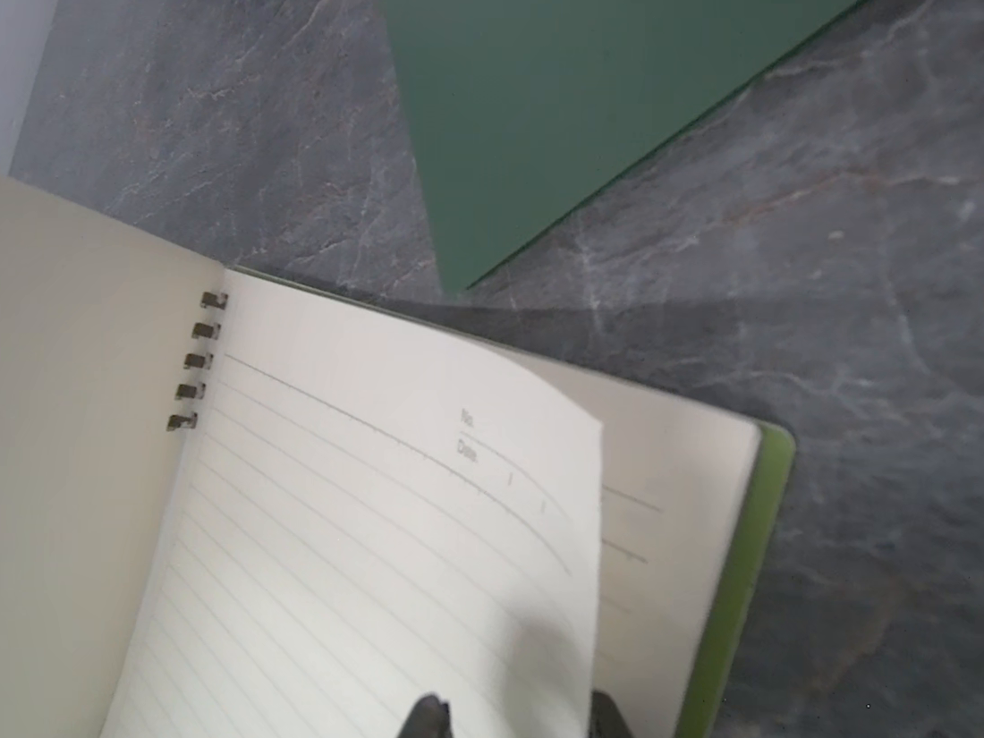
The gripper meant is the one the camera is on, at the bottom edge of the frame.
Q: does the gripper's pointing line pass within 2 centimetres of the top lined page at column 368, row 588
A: No
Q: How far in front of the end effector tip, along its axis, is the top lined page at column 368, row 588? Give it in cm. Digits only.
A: 3.9
